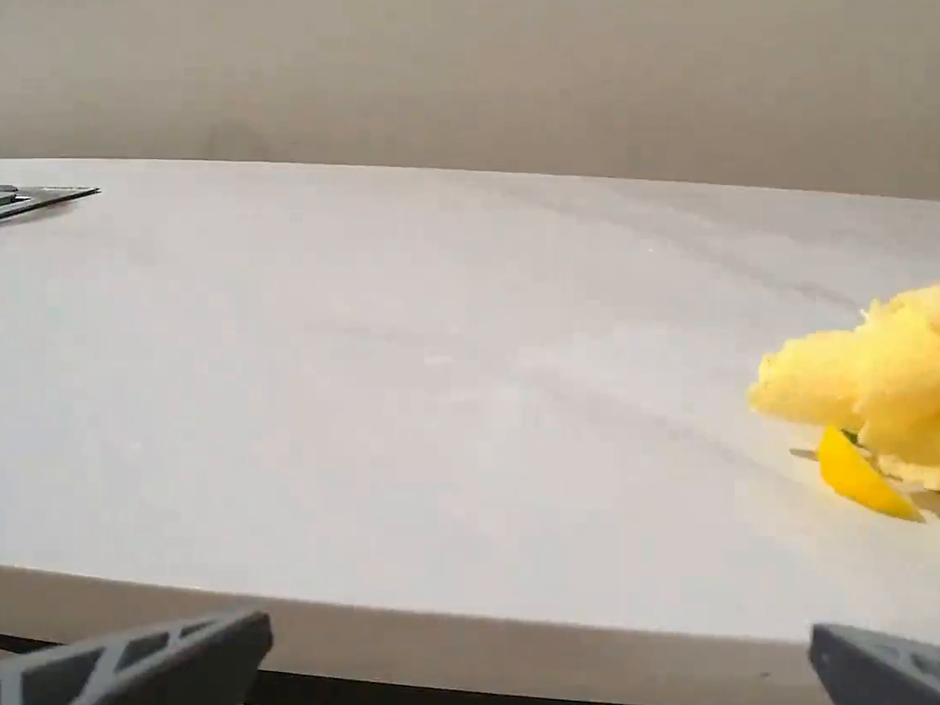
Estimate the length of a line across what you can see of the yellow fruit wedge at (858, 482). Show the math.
Physical size ≈ 2.9 cm
Endpoints: (819, 441), (890, 516)
Apparent size = √((890 - 819)² + (516 - 441)²) = 103 px
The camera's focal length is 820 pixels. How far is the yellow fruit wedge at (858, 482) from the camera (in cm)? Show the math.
Distance = focal length · physical size / apparent size = 820 · 2.9 / 103 = 23.1 cm
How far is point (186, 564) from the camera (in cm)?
18.0
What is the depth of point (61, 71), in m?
1.02
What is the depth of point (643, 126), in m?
1.05
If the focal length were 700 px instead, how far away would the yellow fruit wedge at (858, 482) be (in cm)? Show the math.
Distance = focal length · physical size / apparent size = 700 · 2.9 / 103 = 19.7 cm
